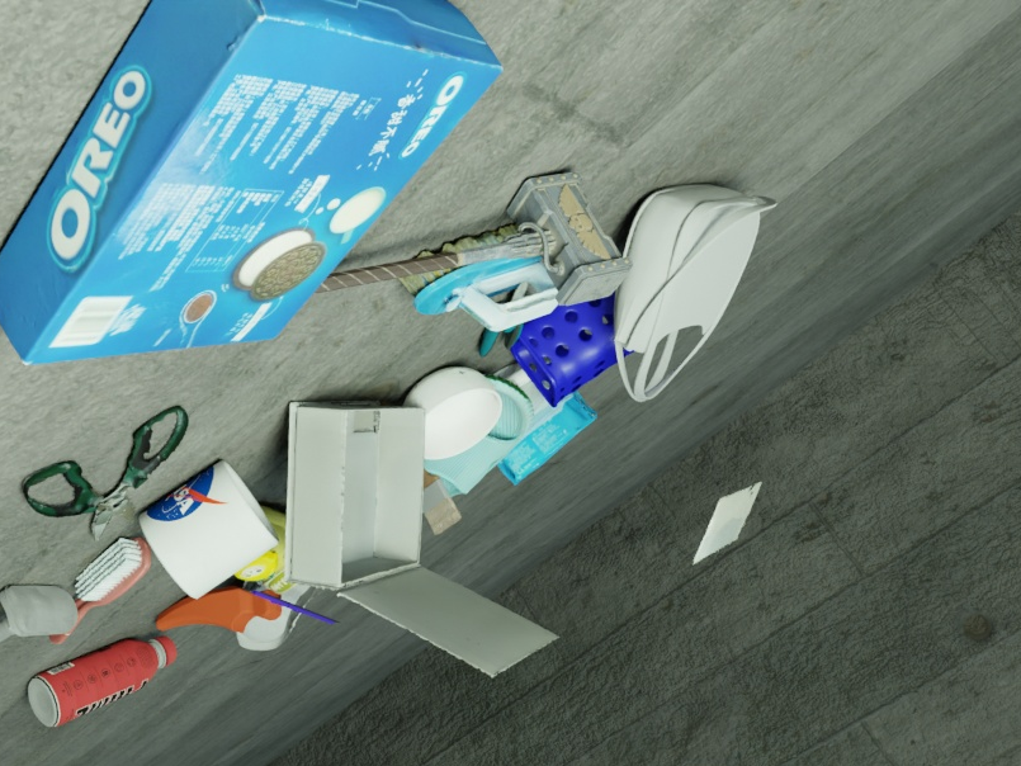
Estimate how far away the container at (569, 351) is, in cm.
122.8
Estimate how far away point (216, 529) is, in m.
1.017
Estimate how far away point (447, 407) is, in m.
1.170
